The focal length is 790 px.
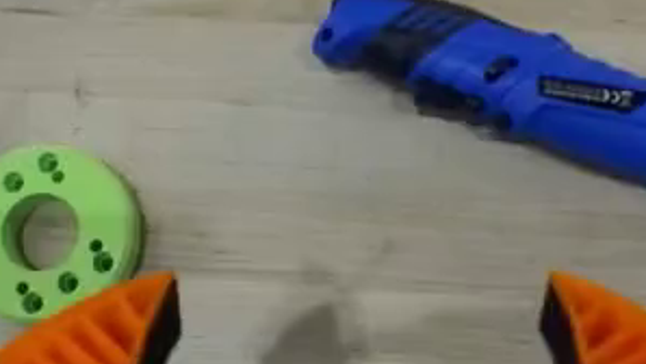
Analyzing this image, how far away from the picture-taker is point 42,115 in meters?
0.42

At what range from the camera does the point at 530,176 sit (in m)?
0.40

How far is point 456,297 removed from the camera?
0.39 metres

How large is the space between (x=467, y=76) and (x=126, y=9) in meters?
0.18

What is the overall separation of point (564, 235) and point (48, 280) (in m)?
0.25

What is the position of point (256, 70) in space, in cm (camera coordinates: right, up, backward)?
(-3.4, 5.8, -42.1)

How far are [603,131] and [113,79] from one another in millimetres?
247

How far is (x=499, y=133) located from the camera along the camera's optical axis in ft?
1.34

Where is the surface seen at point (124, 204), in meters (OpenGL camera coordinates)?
(-0.096, -0.011, -0.386)

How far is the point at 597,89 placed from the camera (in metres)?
0.36

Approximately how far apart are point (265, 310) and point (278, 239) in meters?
0.04

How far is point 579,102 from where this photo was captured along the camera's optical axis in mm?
365

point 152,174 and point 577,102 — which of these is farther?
point 152,174

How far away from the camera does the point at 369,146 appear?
410mm

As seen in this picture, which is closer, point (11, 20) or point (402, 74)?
point (402, 74)

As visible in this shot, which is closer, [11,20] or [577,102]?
[577,102]

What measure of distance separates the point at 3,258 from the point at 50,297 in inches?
1.18

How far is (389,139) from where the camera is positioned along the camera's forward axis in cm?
41.1

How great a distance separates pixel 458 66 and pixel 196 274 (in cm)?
16.4

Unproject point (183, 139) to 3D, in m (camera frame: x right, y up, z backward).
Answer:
(-0.072, 0.021, -0.414)

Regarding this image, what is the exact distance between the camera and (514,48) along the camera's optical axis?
1.230 feet
